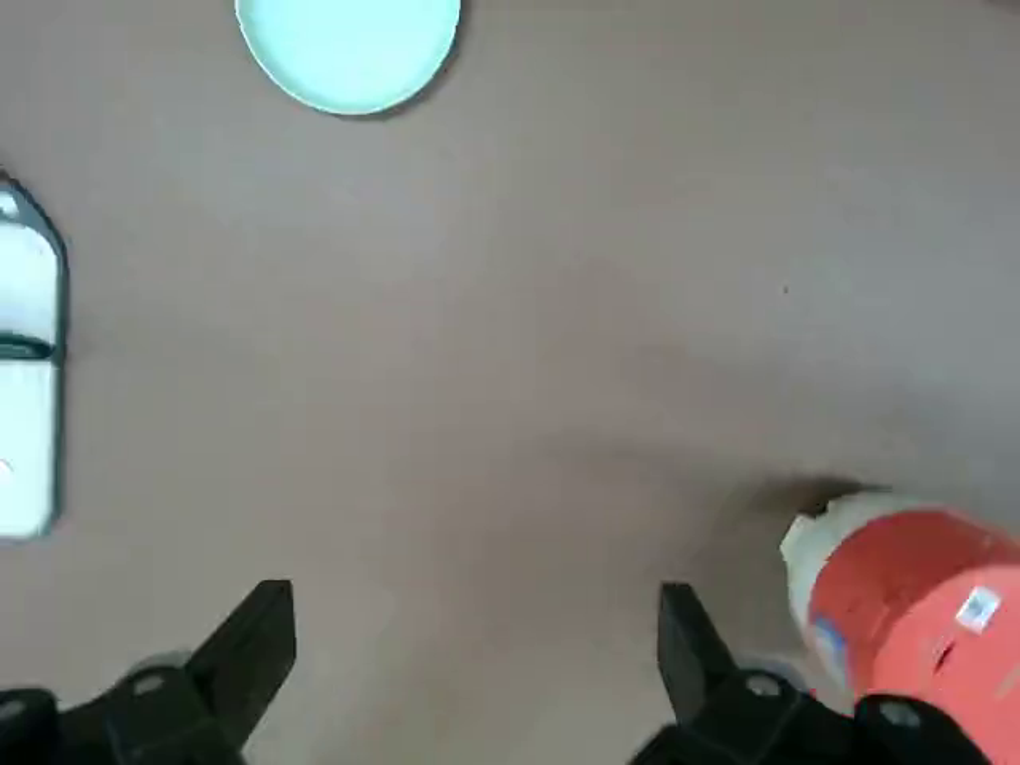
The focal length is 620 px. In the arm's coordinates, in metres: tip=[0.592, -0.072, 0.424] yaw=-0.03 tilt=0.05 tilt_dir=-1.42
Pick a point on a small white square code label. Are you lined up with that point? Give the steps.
Small white square code label: pixel (982, 601)
Spot straight below the gripper: (507, 366)
Error right in the image ≈ 0.327 m
Error up in the image ≈ -0.140 m
Image right, in the arm's axes = (cos(yaw), sin(yaw)) = (cos(-0.03), sin(-0.03)) = (1.000, -0.030)
Image up, in the arm's axes = (-sin(yaw), cos(yaw)) = (0.030, 1.000)
Move = error right × image right + error up × image up = 0.327 × (1.000, -0.030) + (-0.140) × (0.030, 1.000) = (0.323, -0.150) m
New position = tip + move = (0.592, -0.072) + (0.323, -0.150) = (0.915, -0.222) m
Length of the move = √(0.323² + (-0.150)²) = 0.356 m
Lined up (within 0.02 m)? 0.356 ≥ 0.02, so no
